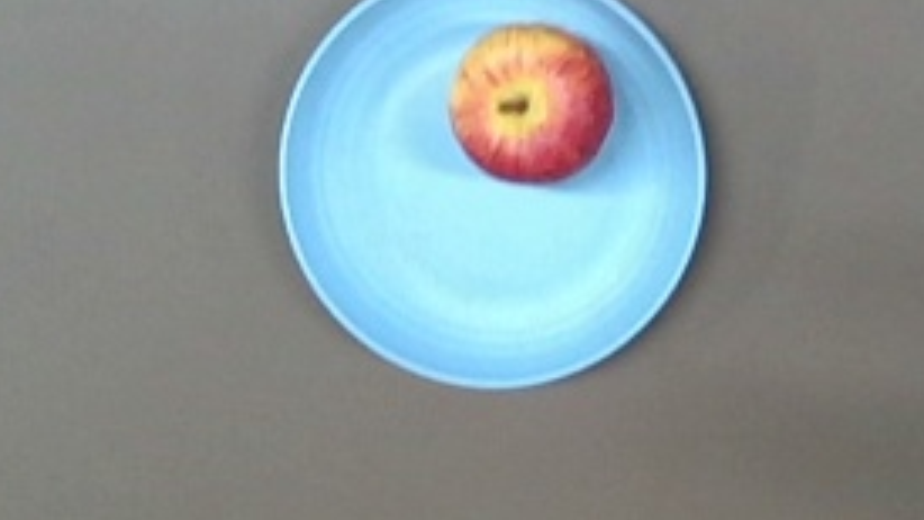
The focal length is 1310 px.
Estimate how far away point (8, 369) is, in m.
0.654
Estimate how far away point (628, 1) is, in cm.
61.9
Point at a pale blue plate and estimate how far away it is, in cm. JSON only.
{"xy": [470, 275], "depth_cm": 63.0}
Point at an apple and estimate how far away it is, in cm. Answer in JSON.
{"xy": [527, 96], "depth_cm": 56.6}
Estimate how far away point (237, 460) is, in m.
0.653
